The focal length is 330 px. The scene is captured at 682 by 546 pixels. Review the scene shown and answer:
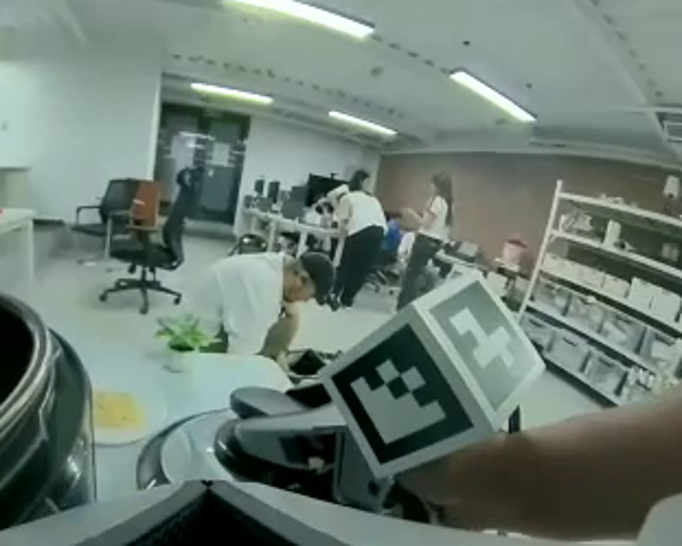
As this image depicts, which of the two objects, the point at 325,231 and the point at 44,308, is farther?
the point at 325,231

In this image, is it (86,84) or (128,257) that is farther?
(86,84)

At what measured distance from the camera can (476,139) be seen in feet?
17.49

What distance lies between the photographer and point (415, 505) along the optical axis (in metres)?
0.18

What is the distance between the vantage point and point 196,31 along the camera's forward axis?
3.26m

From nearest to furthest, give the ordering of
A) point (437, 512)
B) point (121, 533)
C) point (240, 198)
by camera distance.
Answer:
point (121, 533) → point (437, 512) → point (240, 198)

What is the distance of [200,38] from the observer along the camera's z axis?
3.43 metres

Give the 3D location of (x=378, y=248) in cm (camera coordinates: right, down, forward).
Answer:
(40.7, -26.2, 383.4)

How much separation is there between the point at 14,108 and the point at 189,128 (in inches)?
101.91

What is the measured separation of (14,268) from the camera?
1781 mm

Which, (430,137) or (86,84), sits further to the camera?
(430,137)

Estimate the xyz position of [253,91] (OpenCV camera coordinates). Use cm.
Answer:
(-112.3, -276.8, 468.3)

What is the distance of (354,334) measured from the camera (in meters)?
3.09

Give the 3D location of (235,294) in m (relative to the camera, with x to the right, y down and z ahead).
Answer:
(-0.440, 0.090, 1.375)

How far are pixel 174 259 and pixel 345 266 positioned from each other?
6.355ft

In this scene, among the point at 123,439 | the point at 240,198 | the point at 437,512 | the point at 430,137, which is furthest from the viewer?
the point at 430,137

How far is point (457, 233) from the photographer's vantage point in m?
5.60

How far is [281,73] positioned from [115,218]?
3.20 meters

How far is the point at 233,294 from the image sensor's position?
4.516ft

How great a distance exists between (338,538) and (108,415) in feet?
1.31

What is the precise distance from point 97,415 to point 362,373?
14.17 inches

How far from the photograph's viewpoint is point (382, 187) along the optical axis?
653.8cm

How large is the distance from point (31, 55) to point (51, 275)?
2.90 meters
